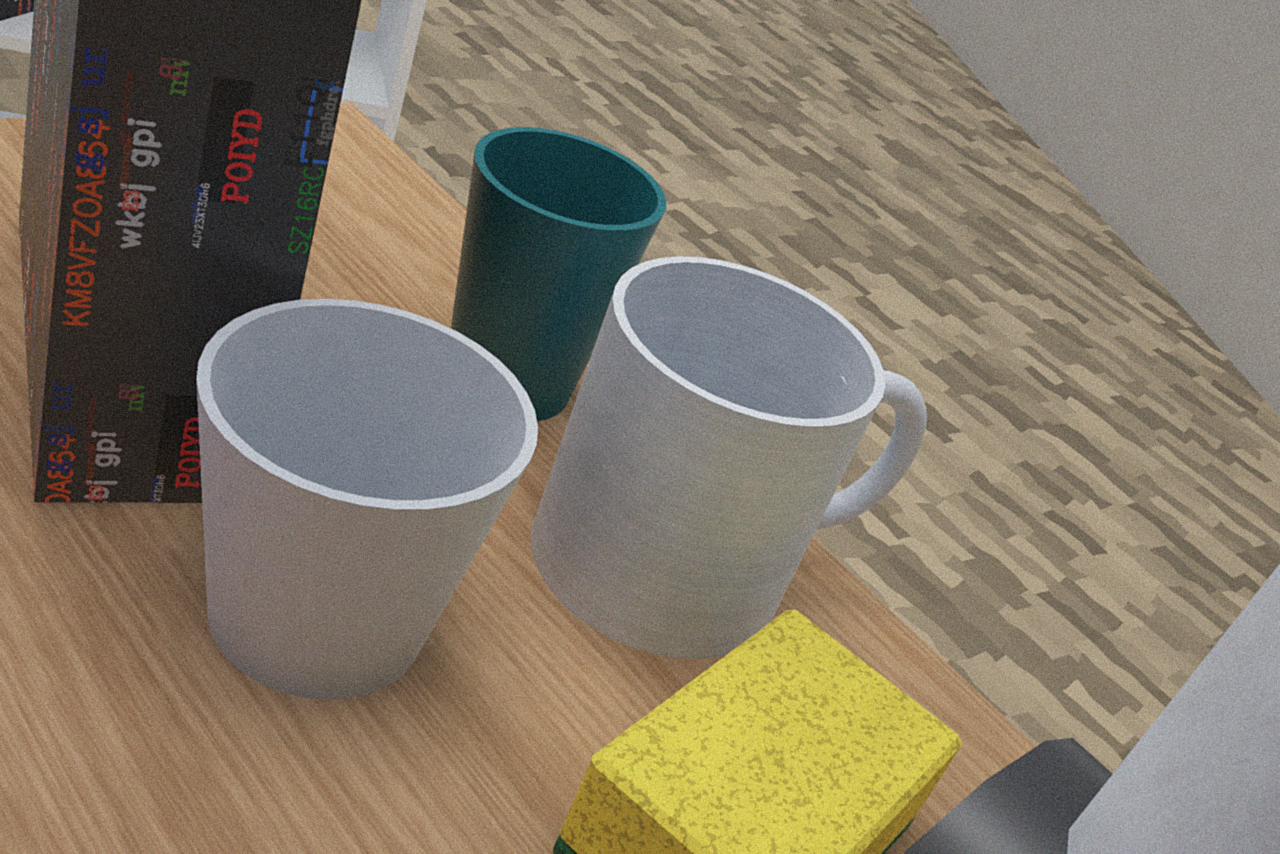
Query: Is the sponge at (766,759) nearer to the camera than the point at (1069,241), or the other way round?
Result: The sponge at (766,759)
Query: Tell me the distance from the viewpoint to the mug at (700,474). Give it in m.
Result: 0.393 m
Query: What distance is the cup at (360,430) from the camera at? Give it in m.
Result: 0.404 m
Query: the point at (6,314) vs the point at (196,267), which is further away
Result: The point at (6,314)
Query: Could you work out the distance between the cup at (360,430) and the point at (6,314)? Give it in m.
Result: 0.145 m
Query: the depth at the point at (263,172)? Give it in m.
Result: 0.362 m
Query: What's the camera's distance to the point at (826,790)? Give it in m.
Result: 0.355 m
